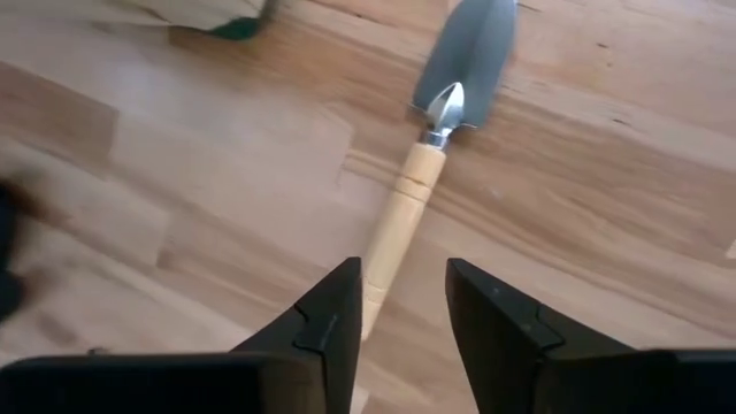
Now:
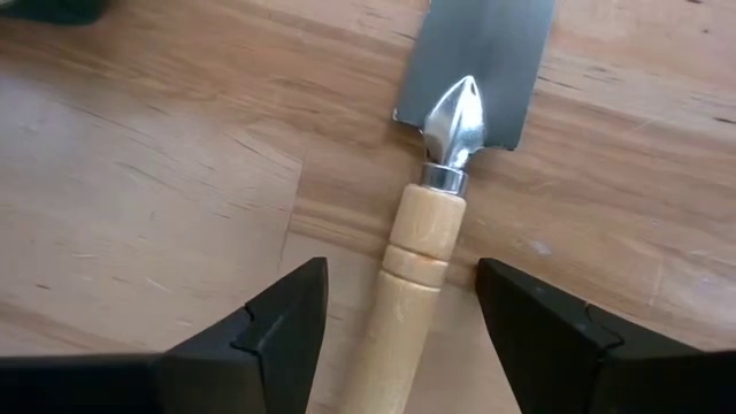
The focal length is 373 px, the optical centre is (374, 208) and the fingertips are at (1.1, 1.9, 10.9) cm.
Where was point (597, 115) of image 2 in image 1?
[536, 111]
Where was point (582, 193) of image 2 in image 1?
[525, 160]
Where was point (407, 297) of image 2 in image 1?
[405, 204]
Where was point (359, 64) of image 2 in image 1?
[394, 71]
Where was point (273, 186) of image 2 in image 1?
[336, 140]
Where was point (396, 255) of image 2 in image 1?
[401, 181]
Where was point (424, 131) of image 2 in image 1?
[427, 112]
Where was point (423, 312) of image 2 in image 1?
[413, 217]
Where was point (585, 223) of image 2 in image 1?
[526, 180]
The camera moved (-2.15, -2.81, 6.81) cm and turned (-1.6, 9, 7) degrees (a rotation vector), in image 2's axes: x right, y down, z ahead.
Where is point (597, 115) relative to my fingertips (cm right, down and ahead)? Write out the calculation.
Same point in image 1: (536, 111)
Lens distortion: small
Corrected for the turn = (536, 111) rotated by (1.6, -9, -7) degrees = (459, 90)
Parallax in x = 459 − 597 = -138 px
Pixels from centre = 459 − 374 = 85 px
Depth = (focal length × move right − pixels from centre × move ahead) ÷ parallax = (373 × (-2.15) − 85 × 6.81) ÷ (-138) = (-801.95 − 578.85) ÷ (-138) = -1380.8 ÷ (-138) = 10.0 cm
Right of the camera = (x − centre x) × depth ÷ focal length = (597 − 374) × 10.0 ÷ 373 = 6.0 cm
Down from the camera = (y − centre y) × depth ÷ focal length = (115 − 208) × 10.0 ÷ 373 = -2.5 cm
Offset = (right, down, depth) − fingertips = (6.0, -2.5, 10.0) − (1.1, 1.9, 10.9) = (4.9, -4.4, -0.9) cm
Between the fingers? no
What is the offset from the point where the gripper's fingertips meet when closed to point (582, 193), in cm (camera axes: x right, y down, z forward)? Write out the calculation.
Same point in image 1: (525, 160)
Lens distortion: small
Corrected for the turn = (525, 160) rotated by (1.6, -9, -7) degrees = (454, 138)
Parallax in x = 454 − 582 = -128 px
Pixels from centre = 454 − 374 = 80 px
Depth = (focal length × move right − pixels from centre × move ahead) ÷ parallax = (373 × (-2.15) − 80 × 6.81) ÷ (-128) = (-801.95 − 544.8) ÷ (-128) = -1346.75 ÷ (-128) = 10.5 cm
Right of the camera = (x − centre x) × depth ÷ focal length = (582 − 374) × 10.5 ÷ 373 = 5.9 cm
Down from the camera = (y − centre y) × depth ÷ focal length = (193 − 208) × 10.5 ÷ 373 = -0.4 cm
Offset = (right, down, depth) − fingertips = (5.9, -0.4, 10.5) − (1.1, 1.9, 10.9) = (4.8, -2.3, -0.4) cm
Between the fingers? no
